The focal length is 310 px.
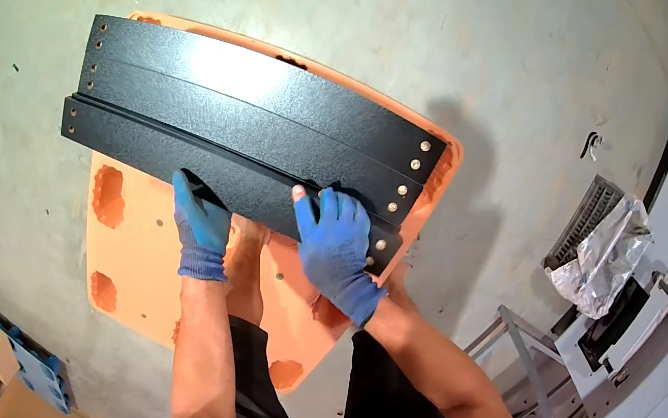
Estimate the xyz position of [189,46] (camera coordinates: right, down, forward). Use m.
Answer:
(-0.200, -0.245, 0.379)

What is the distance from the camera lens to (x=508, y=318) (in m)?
1.104

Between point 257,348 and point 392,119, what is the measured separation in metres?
0.426

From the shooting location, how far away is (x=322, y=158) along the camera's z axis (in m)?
0.461

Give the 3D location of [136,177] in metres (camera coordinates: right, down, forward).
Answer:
(-0.581, -0.104, 0.794)

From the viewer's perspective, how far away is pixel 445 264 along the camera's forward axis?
110.3 cm

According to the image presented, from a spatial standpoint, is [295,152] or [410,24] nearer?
[295,152]

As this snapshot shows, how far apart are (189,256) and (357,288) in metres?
0.224

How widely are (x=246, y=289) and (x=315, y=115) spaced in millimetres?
364

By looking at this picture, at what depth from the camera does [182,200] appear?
0.375m

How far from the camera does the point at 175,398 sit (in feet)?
0.924

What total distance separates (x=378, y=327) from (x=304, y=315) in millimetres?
655

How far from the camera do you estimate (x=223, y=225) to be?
1.418ft

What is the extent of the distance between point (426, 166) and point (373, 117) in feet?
0.366

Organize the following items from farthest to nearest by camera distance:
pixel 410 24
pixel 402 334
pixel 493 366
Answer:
pixel 493 366 > pixel 410 24 > pixel 402 334

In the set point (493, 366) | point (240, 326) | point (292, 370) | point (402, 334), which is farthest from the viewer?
point (493, 366)

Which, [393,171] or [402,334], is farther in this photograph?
[393,171]

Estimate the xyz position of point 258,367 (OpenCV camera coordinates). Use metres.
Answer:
(-0.119, 0.267, 0.465)

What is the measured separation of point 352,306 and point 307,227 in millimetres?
121

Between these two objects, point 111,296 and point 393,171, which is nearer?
point 393,171

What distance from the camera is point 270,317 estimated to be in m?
0.976

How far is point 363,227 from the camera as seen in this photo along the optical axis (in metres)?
0.431

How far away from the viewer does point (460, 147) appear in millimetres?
789
